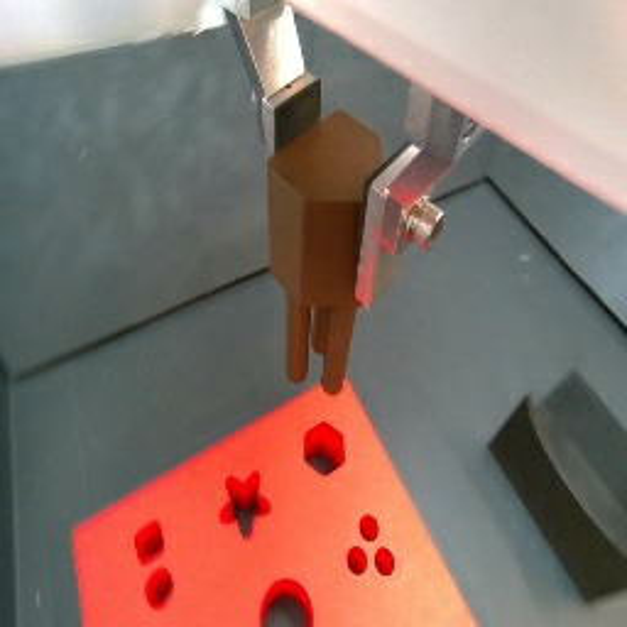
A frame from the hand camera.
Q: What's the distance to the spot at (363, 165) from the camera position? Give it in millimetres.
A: 134 millimetres.
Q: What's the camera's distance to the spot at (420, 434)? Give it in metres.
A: 0.378 metres.
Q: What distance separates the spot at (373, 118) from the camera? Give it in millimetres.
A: 490 millimetres.
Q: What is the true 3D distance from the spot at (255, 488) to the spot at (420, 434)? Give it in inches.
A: 6.6 inches.
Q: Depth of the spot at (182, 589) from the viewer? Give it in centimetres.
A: 25.8 centimetres.
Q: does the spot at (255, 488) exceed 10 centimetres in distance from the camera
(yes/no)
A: Yes.
